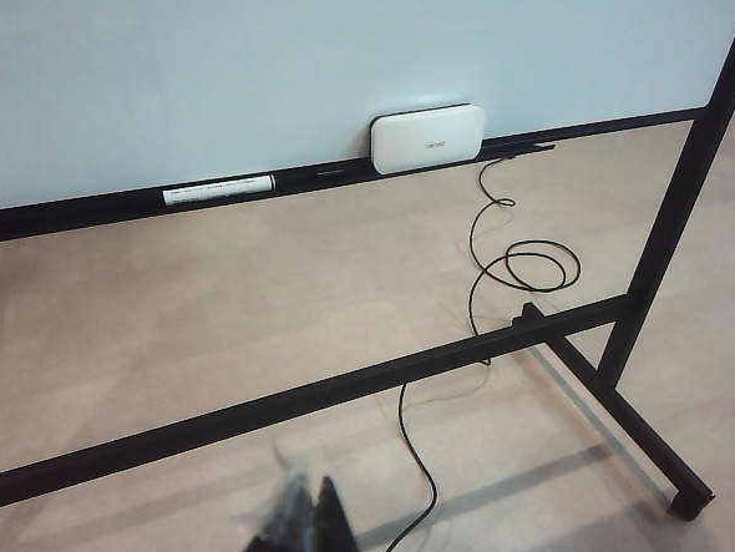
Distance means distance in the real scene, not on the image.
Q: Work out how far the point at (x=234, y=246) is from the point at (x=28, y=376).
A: approximately 0.63 m
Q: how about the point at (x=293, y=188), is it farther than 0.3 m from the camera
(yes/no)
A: yes
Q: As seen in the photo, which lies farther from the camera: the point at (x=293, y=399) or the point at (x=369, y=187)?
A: the point at (x=369, y=187)
